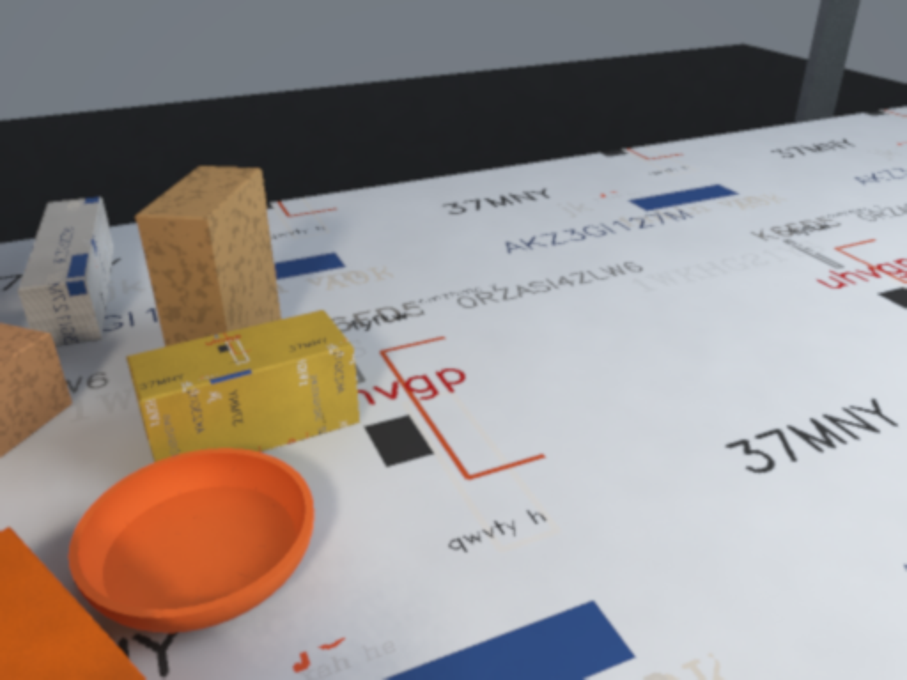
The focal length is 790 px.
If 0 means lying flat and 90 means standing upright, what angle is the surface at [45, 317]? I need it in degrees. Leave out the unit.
90

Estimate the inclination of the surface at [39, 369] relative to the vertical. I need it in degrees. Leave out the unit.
0

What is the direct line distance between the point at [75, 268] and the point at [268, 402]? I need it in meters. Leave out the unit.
0.14

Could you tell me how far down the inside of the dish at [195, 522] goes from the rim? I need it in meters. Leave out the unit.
0.01

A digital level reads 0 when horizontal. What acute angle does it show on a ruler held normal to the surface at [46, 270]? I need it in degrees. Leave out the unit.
90

